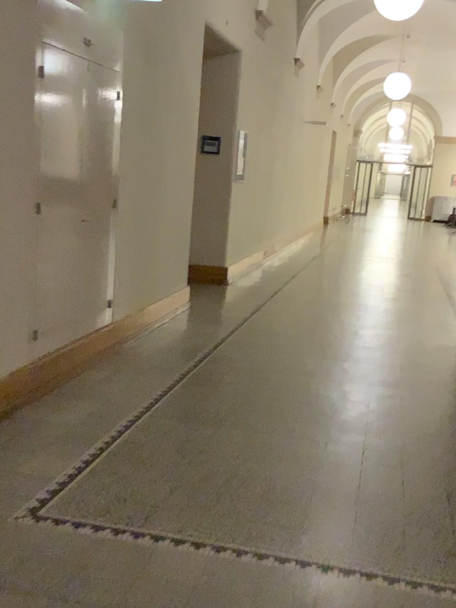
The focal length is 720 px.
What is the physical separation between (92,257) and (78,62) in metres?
1.23

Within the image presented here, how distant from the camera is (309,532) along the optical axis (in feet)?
9.14

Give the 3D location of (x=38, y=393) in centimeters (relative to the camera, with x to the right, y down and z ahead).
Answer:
(-108, 51, 416)

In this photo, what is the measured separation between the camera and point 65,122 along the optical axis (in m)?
4.17

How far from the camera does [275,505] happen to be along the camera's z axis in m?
2.99

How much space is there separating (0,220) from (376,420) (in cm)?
231

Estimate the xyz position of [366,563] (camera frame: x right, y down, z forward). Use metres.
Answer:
(0.50, 0.94, 2.59)

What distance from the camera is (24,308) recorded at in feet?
12.9

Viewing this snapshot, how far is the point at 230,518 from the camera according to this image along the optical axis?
2.86 metres

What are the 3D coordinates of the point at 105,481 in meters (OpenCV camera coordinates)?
(-0.53, 0.77, 3.12)

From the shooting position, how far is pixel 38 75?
12.5 feet

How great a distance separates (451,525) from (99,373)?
2.52m

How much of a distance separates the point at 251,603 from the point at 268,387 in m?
2.32

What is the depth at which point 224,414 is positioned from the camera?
159 inches

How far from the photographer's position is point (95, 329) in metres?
4.96

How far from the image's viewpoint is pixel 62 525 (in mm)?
2719
